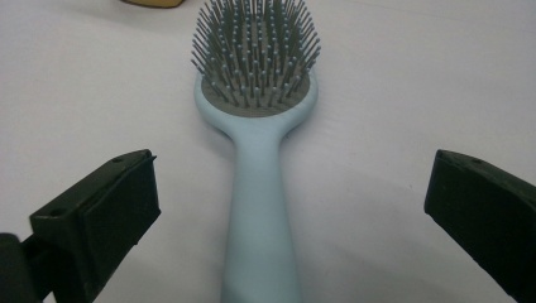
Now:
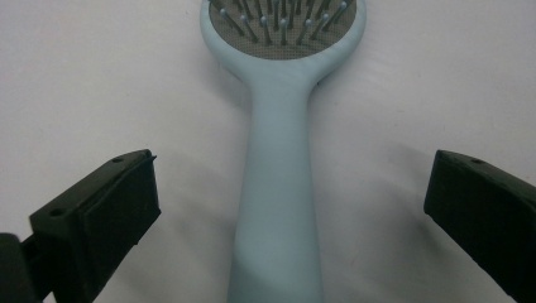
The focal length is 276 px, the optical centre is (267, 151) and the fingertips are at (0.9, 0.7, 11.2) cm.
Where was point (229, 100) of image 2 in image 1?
[217, 152]
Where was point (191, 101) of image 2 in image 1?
[185, 154]
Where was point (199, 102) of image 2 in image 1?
[191, 155]
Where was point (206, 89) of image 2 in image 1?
[198, 144]
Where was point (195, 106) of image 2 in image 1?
[188, 158]
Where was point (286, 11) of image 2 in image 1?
[259, 84]
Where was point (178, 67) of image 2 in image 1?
[175, 129]
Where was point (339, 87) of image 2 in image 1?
[303, 139]
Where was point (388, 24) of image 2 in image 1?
[336, 94]
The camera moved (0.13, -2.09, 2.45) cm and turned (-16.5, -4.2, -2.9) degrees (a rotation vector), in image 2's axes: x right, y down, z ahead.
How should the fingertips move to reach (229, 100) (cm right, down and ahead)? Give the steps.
In image 1: (217, 152)
Lens distortion: small
Corrected for the turn = (217, 152) rotated by (16.5, 4.2, 2.9) degrees = (238, 69)
Shift in y = 69 − 100 = -31 px
Pixels from centre = 69 − 151 = -82 px
Depth = (focal length × move down − pixels from centre × move ahead) ÷ shift = (276 × (-2.09) − (-82) × 2.45) ÷ (-31) = (-576.84 − (-200.9)) ÷ (-31) = -375.94 ÷ (-31) = 12.1 cm
Right of the camera = (x − centre x) × depth ÷ focal length = (229 − 267) × 12.1 ÷ 276 = -1.7 cm
Down from the camera = (y − centre y) × depth ÷ focal length = (100 − 151) × 12.1 ÷ 276 = -2.2 cm
From the fingertips = (right, down, depth) − fingertips = (-1.7, -2.2, 12.1) − (0.9, 0.7, 11.2) = (-2.6, -2.9, 0.9) cm
Between the fingers? no
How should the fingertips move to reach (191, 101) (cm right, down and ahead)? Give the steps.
In image 1: (185, 154)
Lens distortion: small
Corrected for the turn = (185, 154) rotated by (16.5, 4.2, 2.9) degrees = (206, 69)
Shift in y = 69 − 101 = -32 px
Pixels from centre = 69 − 151 = -82 px
Depth = (focal length × move down − pixels from centre × move ahead) ÷ shift = (276 × (-2.09) − (-82) × 2.45) ÷ (-32) = (-576.84 − (-200.9)) ÷ (-32) = -375.94 ÷ (-32) = 11.7 cm
Right of the camera = (x − centre x) × depth ÷ focal length = (191 − 267) × 11.7 ÷ 276 = -3.2 cm
Down from the camera = (y − centre y) × depth ÷ focal length = (101 − 151) × 11.7 ÷ 276 = -2.1 cm
From the fingertips = (right, down, depth) − fingertips = (-3.2, -2.1, 11.7) − (0.9, 0.7, 11.2) = (-4.1, -2.8, 0.5) cm
Between the fingers? no
